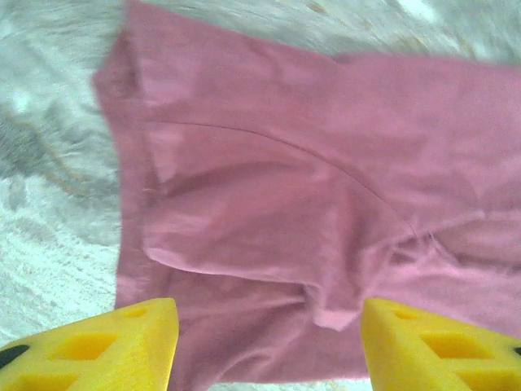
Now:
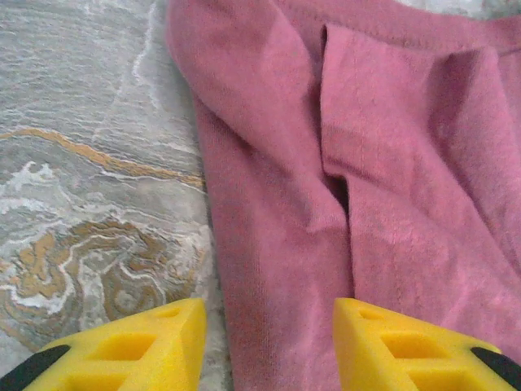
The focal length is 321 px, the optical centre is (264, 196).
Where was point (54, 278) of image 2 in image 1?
out of view
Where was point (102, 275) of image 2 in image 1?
out of view
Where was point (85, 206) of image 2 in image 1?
out of view
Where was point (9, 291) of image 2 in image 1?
out of view
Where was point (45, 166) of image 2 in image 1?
out of view
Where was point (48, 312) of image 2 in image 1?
out of view
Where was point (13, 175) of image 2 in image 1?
out of view
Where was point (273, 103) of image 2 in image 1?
out of view
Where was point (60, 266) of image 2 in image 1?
out of view
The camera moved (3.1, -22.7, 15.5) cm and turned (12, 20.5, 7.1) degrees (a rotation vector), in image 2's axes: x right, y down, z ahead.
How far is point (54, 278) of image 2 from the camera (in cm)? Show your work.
Same point in image 1: out of view, so can't triangulate
Estimated depth ≈ 8.7 cm
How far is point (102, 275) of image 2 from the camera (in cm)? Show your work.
Same point in image 1: out of view, so can't triangulate
Estimated depth ≈ 9.2 cm
